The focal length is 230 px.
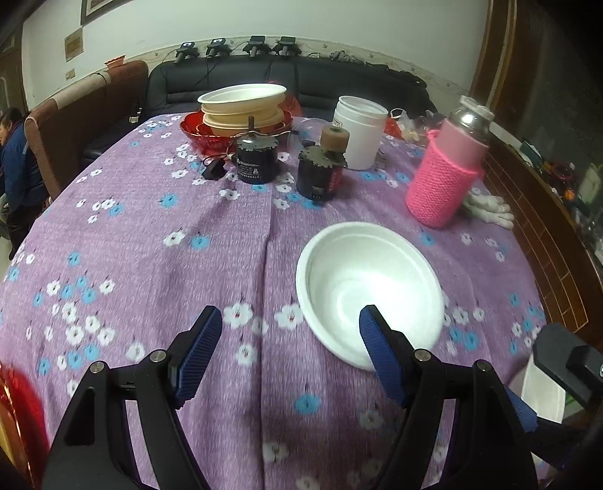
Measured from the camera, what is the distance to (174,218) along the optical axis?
0.254m

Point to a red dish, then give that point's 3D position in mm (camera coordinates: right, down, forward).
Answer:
[196, 136], at (-146, -173, 314)

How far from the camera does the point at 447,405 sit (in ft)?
0.459

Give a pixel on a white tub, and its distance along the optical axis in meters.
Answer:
[359, 131], 0.302 meters

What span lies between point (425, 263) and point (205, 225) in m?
0.230

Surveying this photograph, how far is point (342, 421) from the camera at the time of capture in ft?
0.451

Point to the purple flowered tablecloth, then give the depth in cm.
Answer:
[150,244], 22.5 cm

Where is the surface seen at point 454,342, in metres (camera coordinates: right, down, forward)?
(0.169, 0.098, 0.180)

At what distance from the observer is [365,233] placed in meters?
0.209

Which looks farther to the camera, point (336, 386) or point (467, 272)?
point (467, 272)

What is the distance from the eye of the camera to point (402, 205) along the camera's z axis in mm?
308

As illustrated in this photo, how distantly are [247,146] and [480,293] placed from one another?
0.356 meters

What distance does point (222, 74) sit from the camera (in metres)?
1.005

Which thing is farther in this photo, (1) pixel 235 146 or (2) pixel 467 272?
(1) pixel 235 146

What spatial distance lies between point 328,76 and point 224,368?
1.386 meters

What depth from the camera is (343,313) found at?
0.197 metres

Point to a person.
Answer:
[14,177]

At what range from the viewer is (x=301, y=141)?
0.290m

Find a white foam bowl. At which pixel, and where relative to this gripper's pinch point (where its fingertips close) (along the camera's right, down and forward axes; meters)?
[370, 289], offset (0.077, 0.006, 0.081)

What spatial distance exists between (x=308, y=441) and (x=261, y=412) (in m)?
0.042

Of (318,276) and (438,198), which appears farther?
(438,198)

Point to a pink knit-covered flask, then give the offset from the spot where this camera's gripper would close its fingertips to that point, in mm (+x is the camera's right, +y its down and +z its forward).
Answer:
(447, 170), offset (188, -126, 89)

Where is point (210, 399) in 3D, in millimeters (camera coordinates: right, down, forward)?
(-59, 114, 140)
